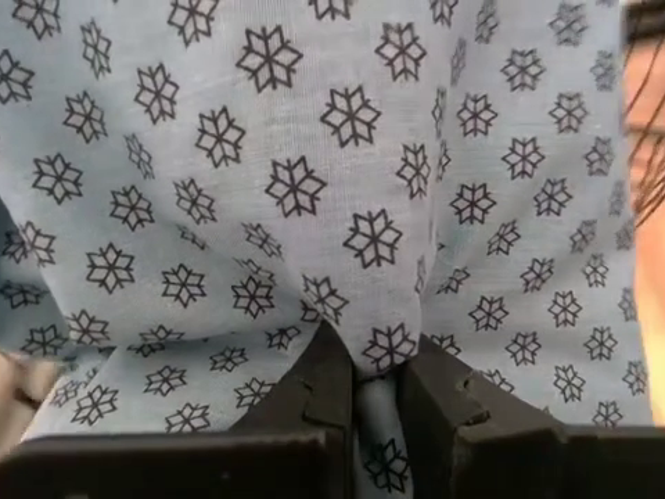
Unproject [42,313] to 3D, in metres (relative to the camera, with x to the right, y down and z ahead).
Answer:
(-0.073, 0.016, 0.111)

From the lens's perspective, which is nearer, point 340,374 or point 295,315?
point 340,374

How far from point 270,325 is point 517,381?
64 millimetres

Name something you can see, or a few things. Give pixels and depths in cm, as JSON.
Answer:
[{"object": "cloth", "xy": [378, 351], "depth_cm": 8.5}]

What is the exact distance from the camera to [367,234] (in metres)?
0.080

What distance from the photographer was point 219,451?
3.4 cm

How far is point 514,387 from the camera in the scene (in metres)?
0.113

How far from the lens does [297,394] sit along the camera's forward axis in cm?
6.7

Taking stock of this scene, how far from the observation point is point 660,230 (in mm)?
396

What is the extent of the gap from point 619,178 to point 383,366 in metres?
0.090

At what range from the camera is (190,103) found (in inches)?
3.19

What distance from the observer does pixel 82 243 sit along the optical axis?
0.098 metres

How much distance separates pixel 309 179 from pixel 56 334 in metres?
0.081

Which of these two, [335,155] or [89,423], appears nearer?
[335,155]

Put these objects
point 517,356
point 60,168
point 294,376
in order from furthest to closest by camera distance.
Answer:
point 517,356, point 60,168, point 294,376

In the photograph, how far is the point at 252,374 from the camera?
0.104 m

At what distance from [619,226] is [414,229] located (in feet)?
0.261

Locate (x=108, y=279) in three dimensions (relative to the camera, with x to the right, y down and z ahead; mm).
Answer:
(-51, 7, 100)
